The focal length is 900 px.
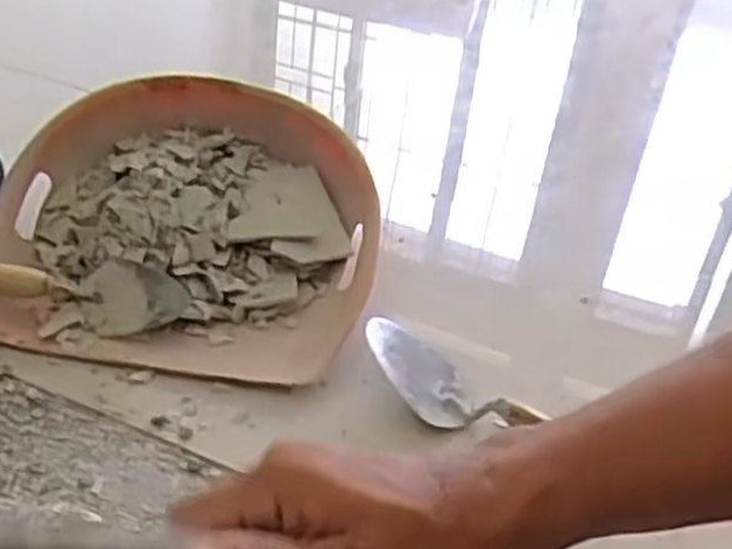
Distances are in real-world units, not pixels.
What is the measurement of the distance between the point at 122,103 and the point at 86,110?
0.04m

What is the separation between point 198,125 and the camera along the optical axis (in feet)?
3.69

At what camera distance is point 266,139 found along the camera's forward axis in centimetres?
111.9

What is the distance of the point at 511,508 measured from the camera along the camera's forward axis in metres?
0.34

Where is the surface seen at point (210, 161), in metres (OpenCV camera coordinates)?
(-0.188, -0.136, 1.087)

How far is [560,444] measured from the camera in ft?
1.17

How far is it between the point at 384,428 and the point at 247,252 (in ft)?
0.89

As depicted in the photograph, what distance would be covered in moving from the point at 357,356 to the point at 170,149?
34.6cm

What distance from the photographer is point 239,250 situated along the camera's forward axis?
3.365ft

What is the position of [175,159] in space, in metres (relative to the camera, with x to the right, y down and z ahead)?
(-0.223, -0.135, 1.052)

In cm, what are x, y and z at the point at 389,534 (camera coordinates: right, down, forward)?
(0.9, 9.4, 32.2)

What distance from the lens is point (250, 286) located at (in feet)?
3.29

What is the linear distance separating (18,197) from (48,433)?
0.32 m

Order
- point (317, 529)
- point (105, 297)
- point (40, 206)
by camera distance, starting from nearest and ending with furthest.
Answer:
point (317, 529) < point (105, 297) < point (40, 206)

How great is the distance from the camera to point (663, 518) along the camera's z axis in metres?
0.38

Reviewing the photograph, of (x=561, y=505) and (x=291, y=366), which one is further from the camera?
(x=291, y=366)

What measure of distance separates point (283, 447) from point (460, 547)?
0.08 metres

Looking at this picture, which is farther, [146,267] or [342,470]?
[146,267]

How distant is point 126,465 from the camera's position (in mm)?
819

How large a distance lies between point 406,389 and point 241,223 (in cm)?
29.1

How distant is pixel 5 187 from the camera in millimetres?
1040

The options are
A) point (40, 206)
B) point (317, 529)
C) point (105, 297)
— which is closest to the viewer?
point (317, 529)

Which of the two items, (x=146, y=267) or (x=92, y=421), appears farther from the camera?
(x=146, y=267)
